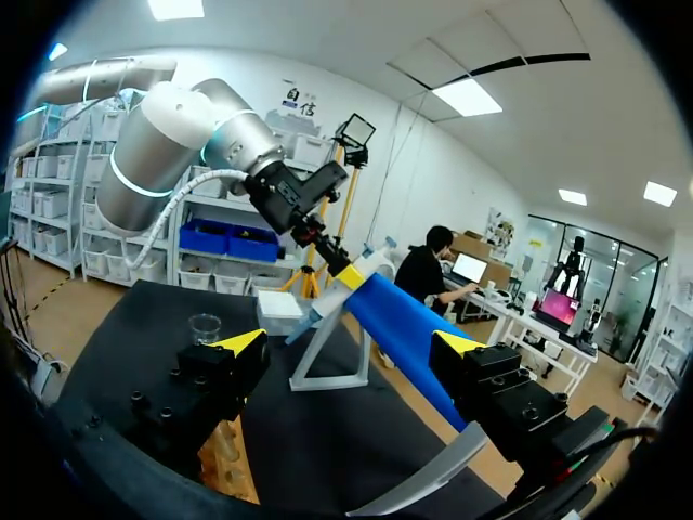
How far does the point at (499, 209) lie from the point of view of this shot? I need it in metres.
about 3.836 metres
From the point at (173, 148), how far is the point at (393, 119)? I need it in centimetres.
about 287.5 centimetres
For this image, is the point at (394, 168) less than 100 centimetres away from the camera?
nope
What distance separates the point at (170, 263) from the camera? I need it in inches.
about 57.9 inches
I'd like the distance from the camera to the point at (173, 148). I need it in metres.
about 0.150 metres
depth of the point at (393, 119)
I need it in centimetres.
about 245.8 centimetres
